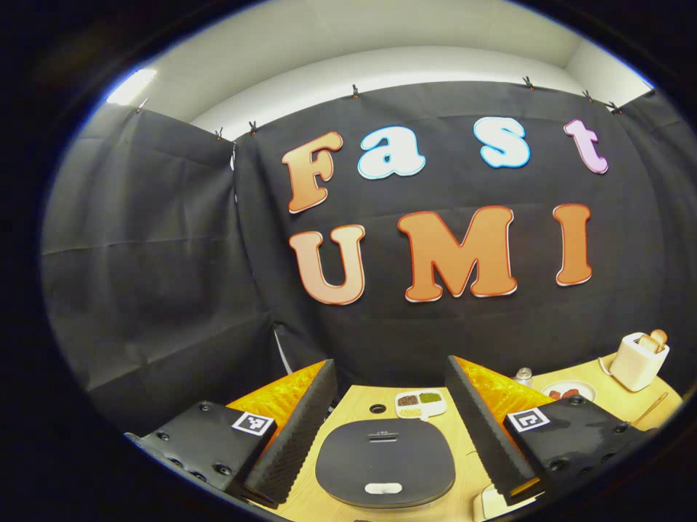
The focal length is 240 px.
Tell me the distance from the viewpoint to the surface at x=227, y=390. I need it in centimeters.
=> Approximately 64.6cm.
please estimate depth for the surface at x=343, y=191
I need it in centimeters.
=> Approximately 78.7cm.
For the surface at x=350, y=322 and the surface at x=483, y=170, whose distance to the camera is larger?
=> The surface at x=350, y=322.
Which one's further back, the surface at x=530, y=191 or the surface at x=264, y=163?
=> The surface at x=264, y=163.
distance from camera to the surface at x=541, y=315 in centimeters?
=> Approximately 54.1cm.
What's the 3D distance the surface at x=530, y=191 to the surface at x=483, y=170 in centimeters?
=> Approximately 17.0cm.
